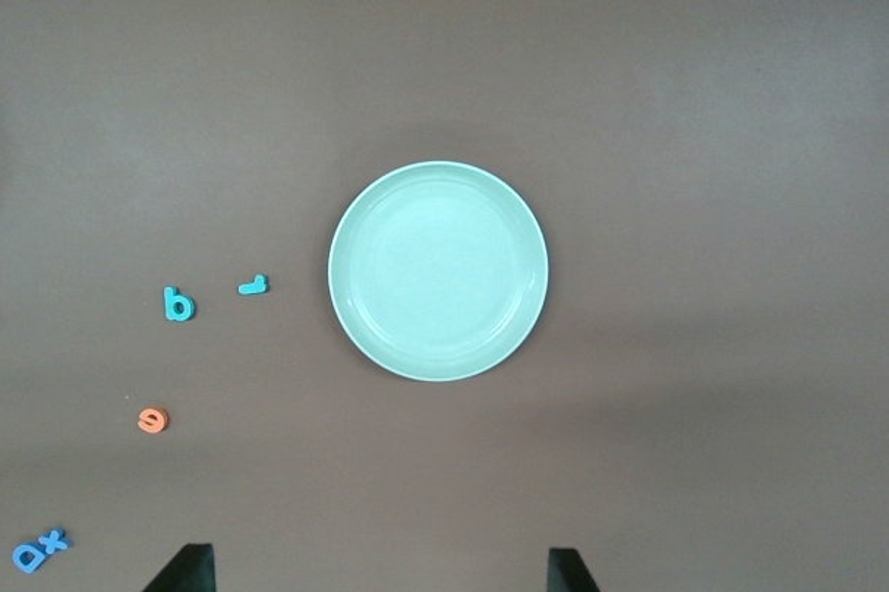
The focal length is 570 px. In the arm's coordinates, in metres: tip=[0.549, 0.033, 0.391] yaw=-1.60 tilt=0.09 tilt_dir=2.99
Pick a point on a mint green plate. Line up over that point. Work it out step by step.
Mint green plate: pixel (438, 270)
Spot straight below the gripper: (413, 333)
Error right in the image ≈ 0.024 m
Error up in the image ≈ 0.060 m
Image right, in the arm's axes = (cos(yaw), sin(yaw)) = (cos(-1.60), sin(-1.60)) = (-0.029, -1.000)
Image up, in the arm's axes = (-sin(yaw), cos(yaw)) = (1.000, -0.029)
Move = error right × image right + error up × image up = 0.024 × (-0.029, -1.000) + 0.060 × (1.000, -0.029) = (0.059, -0.026) m
New position = tip + move = (0.549, 0.033) + (0.059, -0.026) = (0.608, 0.007) m
Distance to move = √(0.059² + (-0.026)²) = 0.064 m
Already lined up (within 0.02 m)? 0.064 ≥ 0.02, so no
